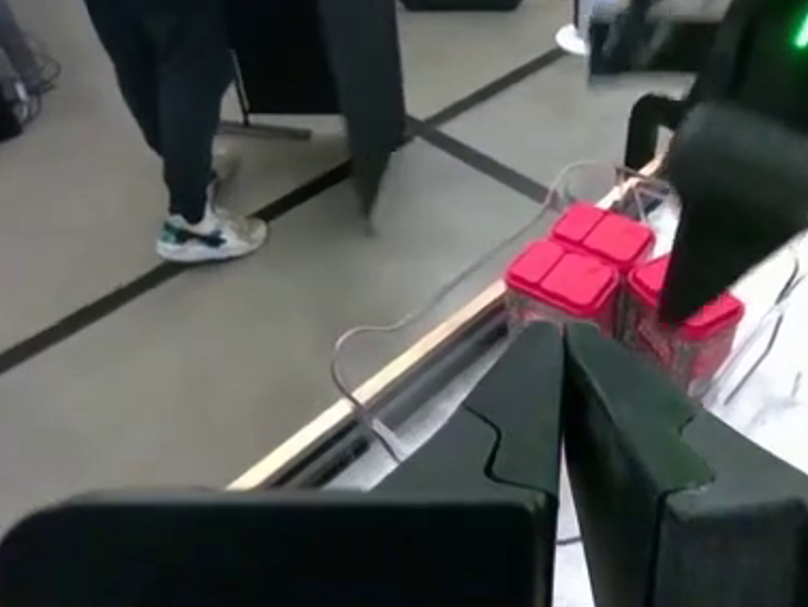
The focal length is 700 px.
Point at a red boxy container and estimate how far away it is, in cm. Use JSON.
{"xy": [563, 283], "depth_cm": 43.4}
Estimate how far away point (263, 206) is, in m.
2.103
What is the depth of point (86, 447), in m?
1.468
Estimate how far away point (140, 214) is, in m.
2.090
